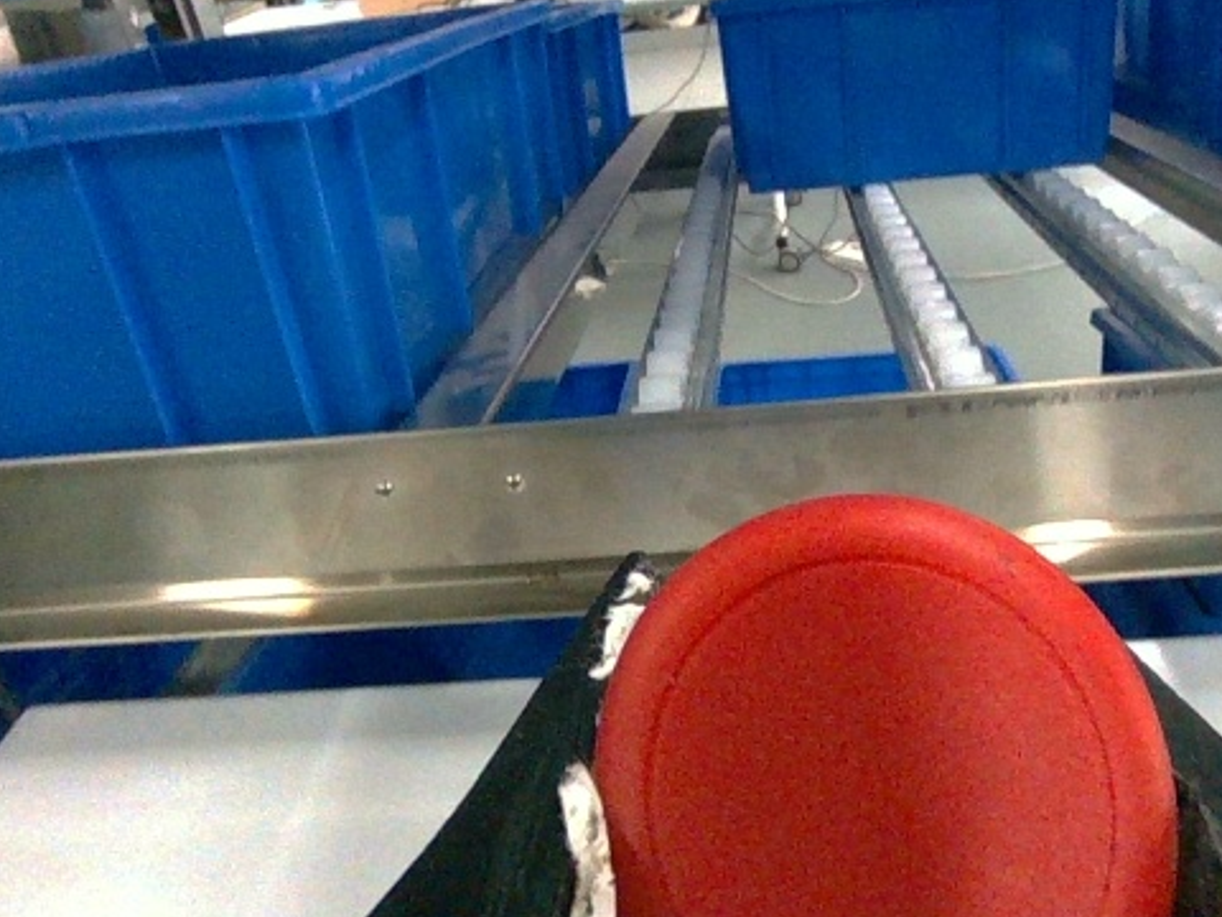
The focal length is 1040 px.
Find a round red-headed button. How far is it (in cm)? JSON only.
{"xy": [887, 727], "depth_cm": 6.7}
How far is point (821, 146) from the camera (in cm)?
88.4
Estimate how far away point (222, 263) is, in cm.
42.3
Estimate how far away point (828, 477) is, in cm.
43.9
